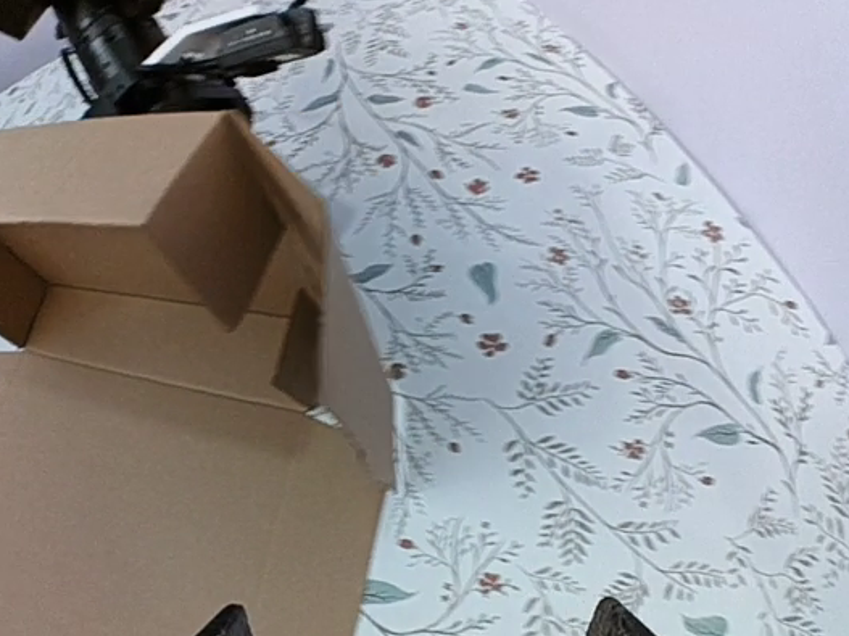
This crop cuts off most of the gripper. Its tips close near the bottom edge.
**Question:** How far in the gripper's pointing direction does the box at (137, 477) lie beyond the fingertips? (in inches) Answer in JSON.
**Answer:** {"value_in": 7.5}

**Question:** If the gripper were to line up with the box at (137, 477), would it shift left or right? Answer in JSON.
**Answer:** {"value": "left"}

